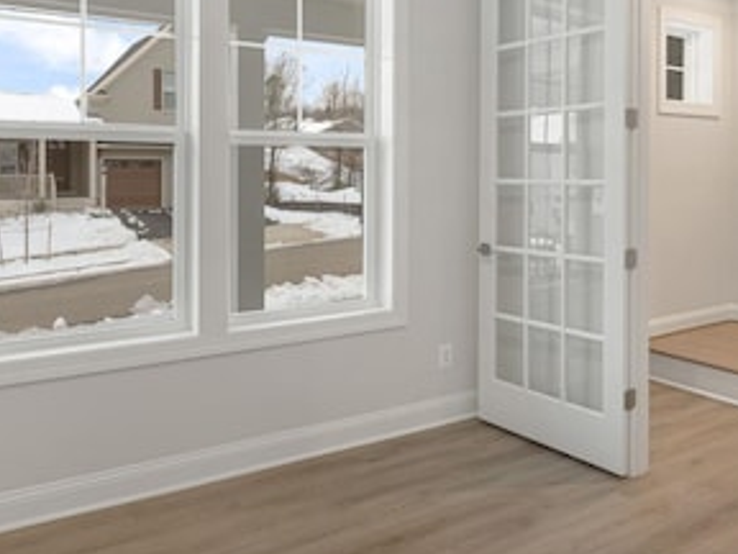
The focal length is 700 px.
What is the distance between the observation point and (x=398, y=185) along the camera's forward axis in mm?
3521

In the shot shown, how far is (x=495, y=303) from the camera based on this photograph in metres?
3.77

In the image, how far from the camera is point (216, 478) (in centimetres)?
318

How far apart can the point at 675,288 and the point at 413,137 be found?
267 cm

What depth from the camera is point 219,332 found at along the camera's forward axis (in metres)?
3.13

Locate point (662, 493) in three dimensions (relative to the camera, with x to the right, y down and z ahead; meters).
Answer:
(1.22, 0.88, 2.98)

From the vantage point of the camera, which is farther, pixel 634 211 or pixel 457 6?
pixel 457 6

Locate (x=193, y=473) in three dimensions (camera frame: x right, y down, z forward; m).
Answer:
(-0.73, 0.80, 3.13)

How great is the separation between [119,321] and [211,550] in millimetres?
1005

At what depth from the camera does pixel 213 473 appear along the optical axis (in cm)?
318

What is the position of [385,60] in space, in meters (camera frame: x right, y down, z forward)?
(0.09, -1.11, 3.47)

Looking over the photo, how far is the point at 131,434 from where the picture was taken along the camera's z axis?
9.83 ft

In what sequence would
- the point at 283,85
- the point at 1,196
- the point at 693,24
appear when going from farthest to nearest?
1. the point at 693,24
2. the point at 283,85
3. the point at 1,196

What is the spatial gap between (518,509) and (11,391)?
199 centimetres

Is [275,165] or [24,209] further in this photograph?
[275,165]

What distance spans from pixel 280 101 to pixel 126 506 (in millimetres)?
1837

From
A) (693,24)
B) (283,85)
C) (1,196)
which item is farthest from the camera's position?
(693,24)

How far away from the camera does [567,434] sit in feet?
11.1

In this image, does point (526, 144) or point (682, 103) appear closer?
point (526, 144)

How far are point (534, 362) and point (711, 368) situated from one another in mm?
1354

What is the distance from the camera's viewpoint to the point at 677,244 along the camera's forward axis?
506 cm

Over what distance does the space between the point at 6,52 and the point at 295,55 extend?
122cm

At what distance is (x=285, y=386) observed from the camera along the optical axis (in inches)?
131
